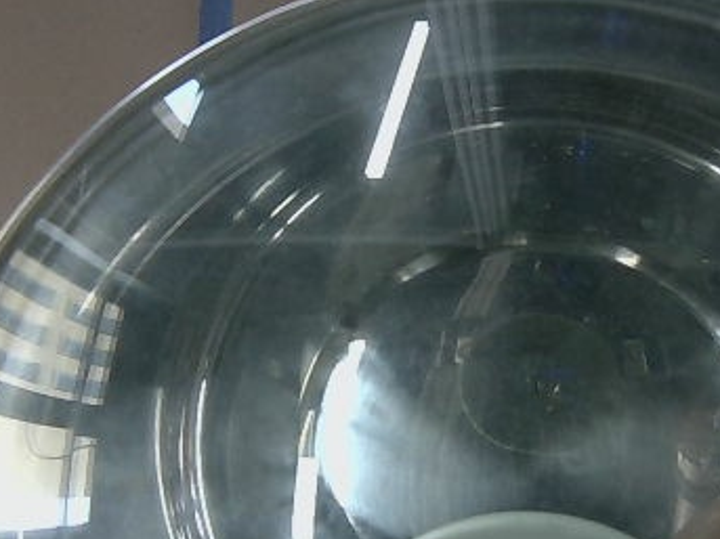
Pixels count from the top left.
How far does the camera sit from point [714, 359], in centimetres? 24.1
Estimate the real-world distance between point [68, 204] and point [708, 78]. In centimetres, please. 11.7
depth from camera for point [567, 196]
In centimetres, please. 22.4
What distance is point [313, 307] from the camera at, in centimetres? 24.5
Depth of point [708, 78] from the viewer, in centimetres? 16.7
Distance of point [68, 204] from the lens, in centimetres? 18.4
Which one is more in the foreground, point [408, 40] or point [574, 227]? point [408, 40]
